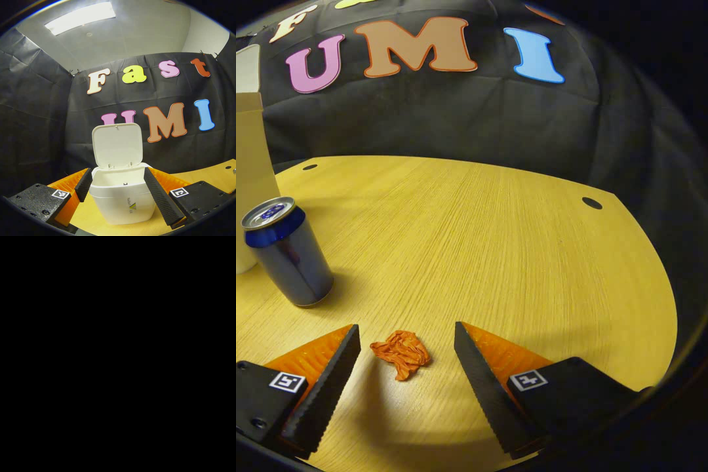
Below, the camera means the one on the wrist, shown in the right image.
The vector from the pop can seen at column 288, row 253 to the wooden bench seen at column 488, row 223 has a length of 0.26 m.
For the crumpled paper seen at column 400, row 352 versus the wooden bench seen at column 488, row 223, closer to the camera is the crumpled paper.
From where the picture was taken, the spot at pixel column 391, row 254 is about 0.24 m away.
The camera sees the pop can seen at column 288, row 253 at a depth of 0.12 m.
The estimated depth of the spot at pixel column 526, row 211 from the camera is 0.38 m.
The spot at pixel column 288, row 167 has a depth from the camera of 0.56 m.
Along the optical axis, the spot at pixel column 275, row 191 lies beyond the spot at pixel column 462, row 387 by 0.09 m.
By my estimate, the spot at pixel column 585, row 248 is 0.31 m from the camera.
